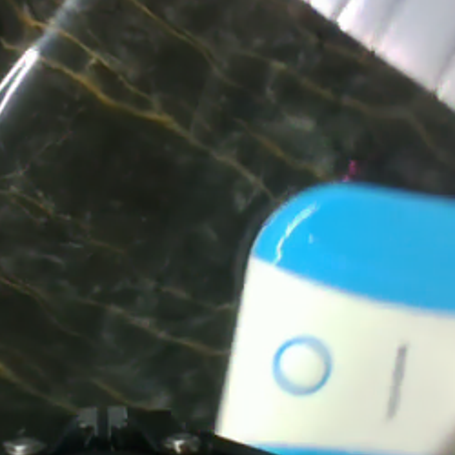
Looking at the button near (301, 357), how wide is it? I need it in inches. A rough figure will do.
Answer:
Somewhere near 1 in.
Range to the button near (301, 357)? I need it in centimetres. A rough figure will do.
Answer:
39 cm.
